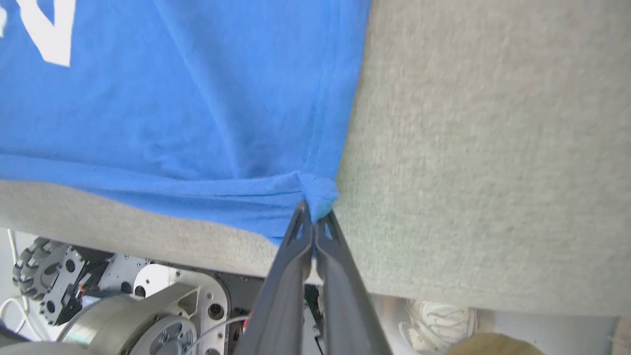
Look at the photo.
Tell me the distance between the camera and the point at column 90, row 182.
142 mm

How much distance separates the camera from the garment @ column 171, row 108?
133 mm

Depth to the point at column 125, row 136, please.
139 mm

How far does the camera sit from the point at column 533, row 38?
99 mm

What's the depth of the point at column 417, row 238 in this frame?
128 mm

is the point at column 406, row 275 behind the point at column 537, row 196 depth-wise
yes

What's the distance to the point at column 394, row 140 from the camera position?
117 mm

